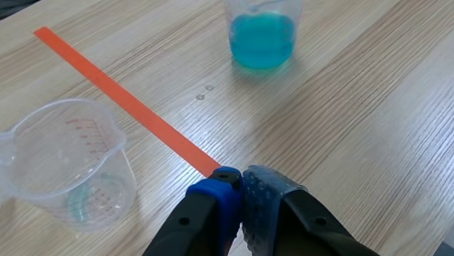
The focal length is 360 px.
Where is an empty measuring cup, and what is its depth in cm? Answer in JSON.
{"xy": [62, 166], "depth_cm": 34.0}
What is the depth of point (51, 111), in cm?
29.5
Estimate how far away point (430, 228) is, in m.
0.312
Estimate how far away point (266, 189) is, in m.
0.092
